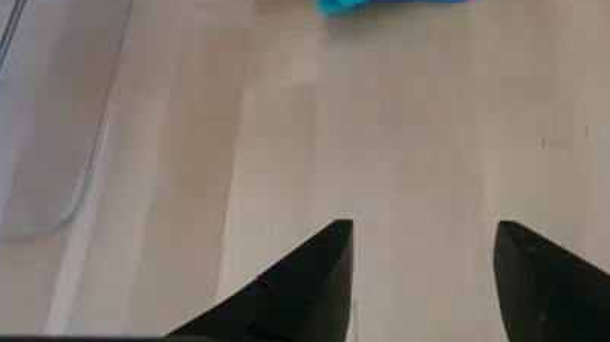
Prompt: Given the surface at 289,19 and the surface at 574,177, return the one closer to the camera.
Response: surface at 574,177

Prompt: Quick one: depth of the surface at 201,93? (in centimeters) Leave out the unit.
Response: 32.1

Prompt: Find the distance between the surface at 375,136 and the camera. (in centimeters) Leave out the unit.
Response: 27.9

Prompt: Verify: the surface at 144,28 has smaller depth from the camera than the surface at 49,284.
Response: no

Prompt: Report the point-to-point distance between the surface at 201,93 and the surface at 574,177. (in centimeters) Leave out the unit.
Response: 22.5

